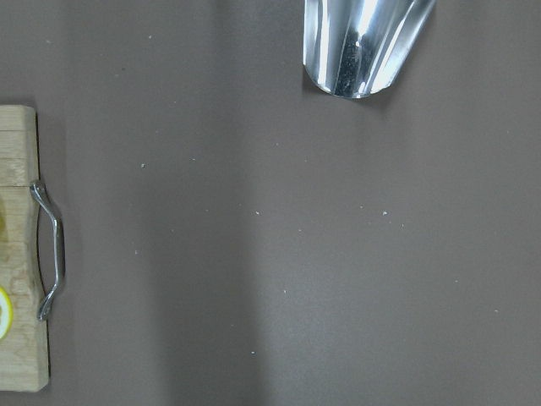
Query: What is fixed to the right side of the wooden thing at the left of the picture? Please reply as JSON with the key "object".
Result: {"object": "metal handle"}
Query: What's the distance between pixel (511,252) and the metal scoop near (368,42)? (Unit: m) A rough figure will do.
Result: They're about 0.20 m apart.
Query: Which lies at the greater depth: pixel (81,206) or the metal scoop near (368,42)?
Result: That's pixel (81,206).
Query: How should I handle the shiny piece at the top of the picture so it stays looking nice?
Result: Hold it gently and keep it away from anything abrasive, since its polished surface could scratch.
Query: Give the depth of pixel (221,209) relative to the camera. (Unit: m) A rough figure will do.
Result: It's about 0.33 m away.
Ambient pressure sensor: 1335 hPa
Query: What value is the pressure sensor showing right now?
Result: 1335 hPa
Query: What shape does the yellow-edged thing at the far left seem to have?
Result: It looks round, though the picture's edge cuts part of it off.
